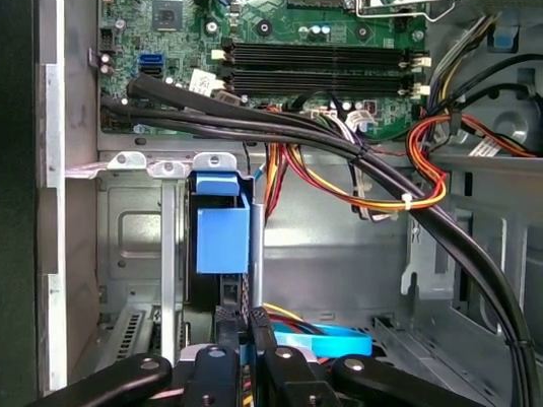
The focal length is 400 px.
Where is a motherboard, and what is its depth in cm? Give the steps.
Location: (232, 8)
Opposite edges: (100, 26), (425, 29)
Size in the image = sqrt((425 - 100)^2 + (29 - 26)^2) = 325 px
Real size: about 24.6 cm
Depth = focal length * real size / size in the image = 400 * 24.6 / 325 = 30.3 cm
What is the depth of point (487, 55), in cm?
31.8
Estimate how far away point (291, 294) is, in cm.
32.8
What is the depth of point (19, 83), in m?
0.137
